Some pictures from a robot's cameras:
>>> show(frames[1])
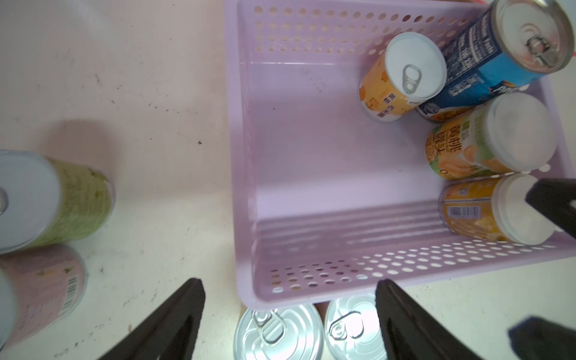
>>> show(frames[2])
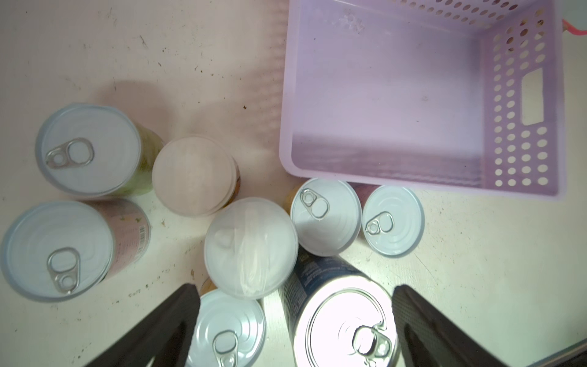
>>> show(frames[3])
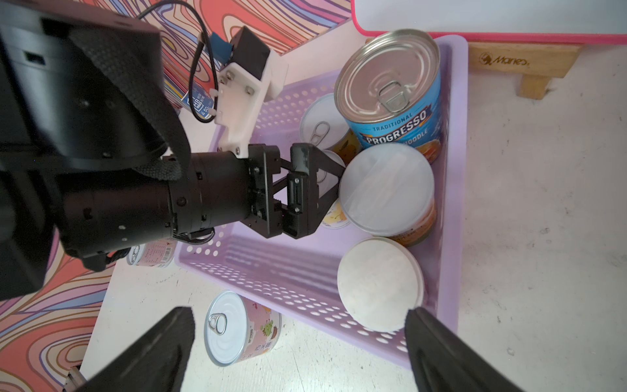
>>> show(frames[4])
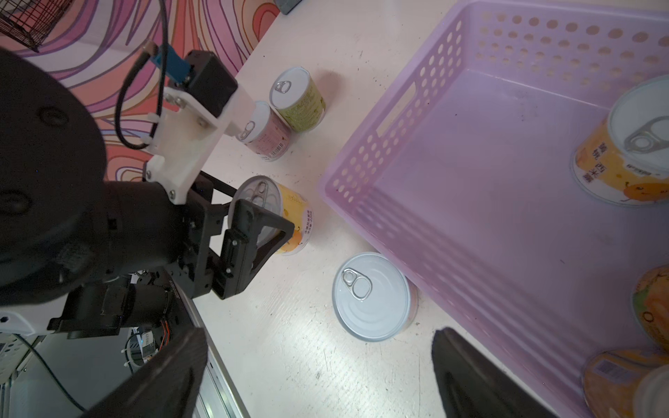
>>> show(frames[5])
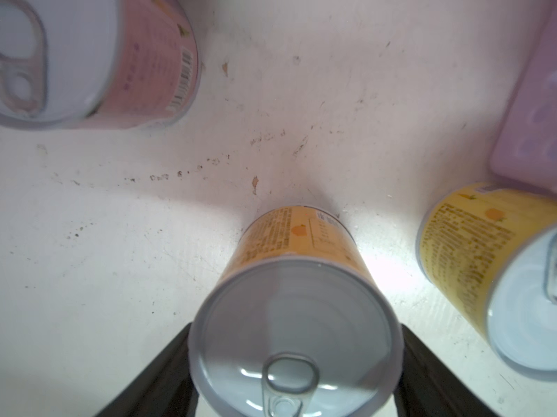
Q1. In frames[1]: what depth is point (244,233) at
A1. 15.5 cm.

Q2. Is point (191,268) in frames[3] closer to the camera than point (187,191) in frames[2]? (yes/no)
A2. No.

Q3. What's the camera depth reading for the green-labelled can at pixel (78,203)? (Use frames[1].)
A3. 17.3 cm.

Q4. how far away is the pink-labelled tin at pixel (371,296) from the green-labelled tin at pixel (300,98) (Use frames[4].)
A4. 28.3 cm.

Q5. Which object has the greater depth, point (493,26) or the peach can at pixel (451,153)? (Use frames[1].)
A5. The peach can at pixel (451,153).

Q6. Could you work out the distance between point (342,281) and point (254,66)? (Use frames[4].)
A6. 53.4 cm.

